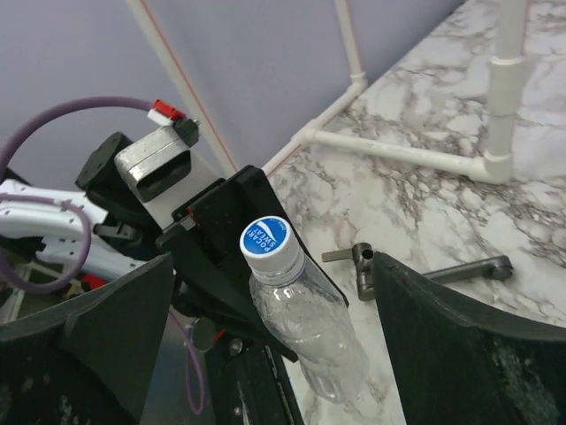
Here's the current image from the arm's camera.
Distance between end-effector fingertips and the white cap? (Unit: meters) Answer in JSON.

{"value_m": 0.030}

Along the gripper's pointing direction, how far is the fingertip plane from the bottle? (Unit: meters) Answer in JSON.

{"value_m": 0.007}

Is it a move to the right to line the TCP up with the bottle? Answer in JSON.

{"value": true}

